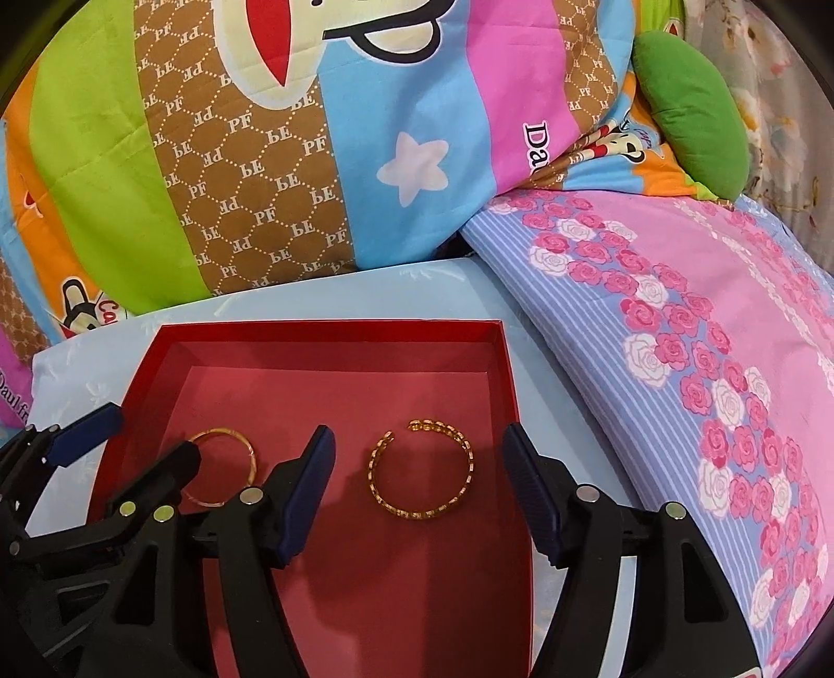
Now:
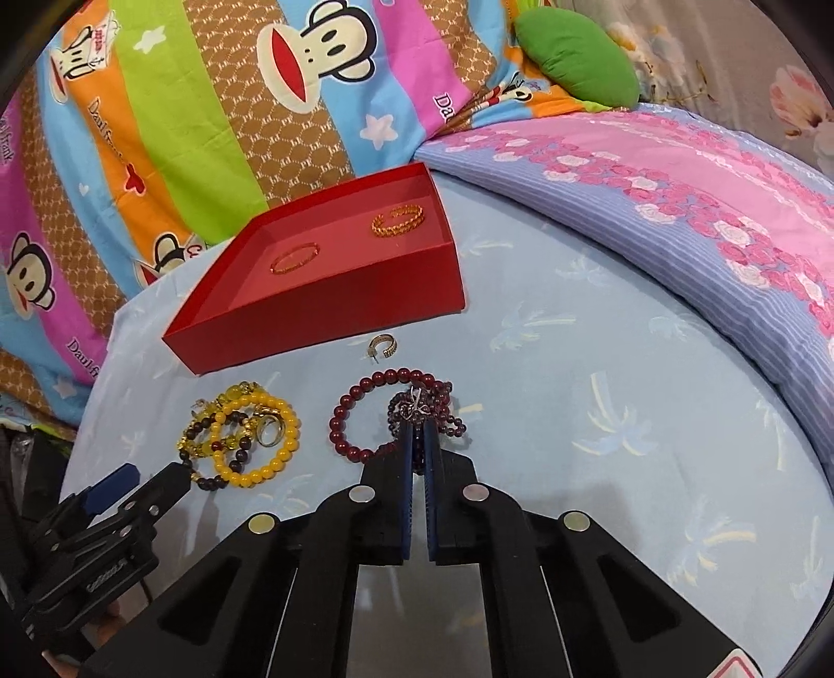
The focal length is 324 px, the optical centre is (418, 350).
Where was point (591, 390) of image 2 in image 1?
out of view
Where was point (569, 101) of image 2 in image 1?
[680, 176]
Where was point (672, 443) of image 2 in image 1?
out of view
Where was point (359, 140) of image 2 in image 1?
[374, 184]
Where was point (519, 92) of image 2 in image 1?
[630, 144]
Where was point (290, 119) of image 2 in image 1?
[246, 119]
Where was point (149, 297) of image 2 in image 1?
[61, 361]
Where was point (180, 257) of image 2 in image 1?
[92, 314]
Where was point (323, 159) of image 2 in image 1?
[299, 212]
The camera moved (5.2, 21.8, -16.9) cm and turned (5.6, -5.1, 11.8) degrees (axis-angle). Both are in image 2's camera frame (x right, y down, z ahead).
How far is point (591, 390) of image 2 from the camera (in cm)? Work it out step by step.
In image 1: out of view, so can't triangulate
Depth ≈ 14.7 cm
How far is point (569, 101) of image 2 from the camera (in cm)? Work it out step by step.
In image 1: (680, 176)
Lens distortion: too large to triangulate
Depth ≈ 49.1 cm
